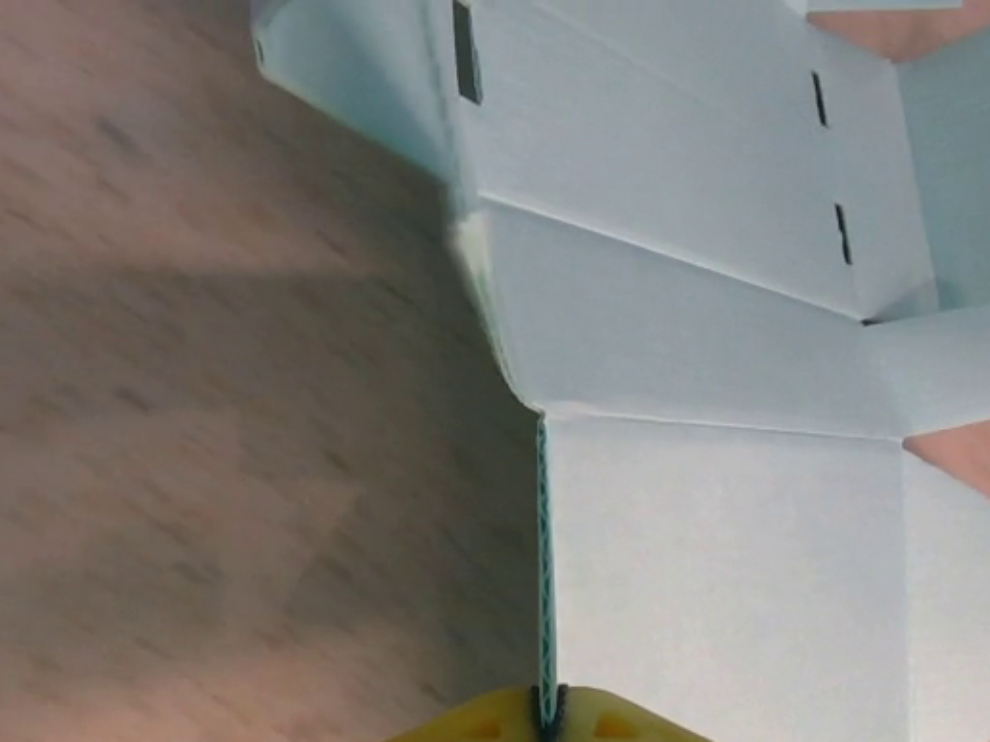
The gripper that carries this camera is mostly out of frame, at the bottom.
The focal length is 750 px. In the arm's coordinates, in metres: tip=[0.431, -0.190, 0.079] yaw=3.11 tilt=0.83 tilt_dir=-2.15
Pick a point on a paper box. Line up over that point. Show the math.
Paper box: pixel (745, 238)
Spot straight below the gripper: (389, 687)
Gap right in the image ≈ 0.077 m
Gap up in the image ≈ 0.105 m
Image right, in the arm's axes = (cos(yaw), sin(yaw)) = (cos(3.11), sin(3.11)) = (-1.000, 0.032)
Image up, in the arm's axes = (-sin(yaw), cos(yaw)) = (-0.032, -1.000)
Move = gap right × image right + gap up × image up = 0.077 × (-1.000, 0.032) + 0.105 × (-0.032, -1.000) = (-0.080, -0.103) m
Goal = tip + move = (0.431, -0.190) + (-0.080, -0.103) = (0.351, -0.293) m
Distance to move = √((-0.080)² + (-0.103)²) = 0.130 m
Lined up before the move (within 0.02 m)? 0.130 ≥ 0.02, so no
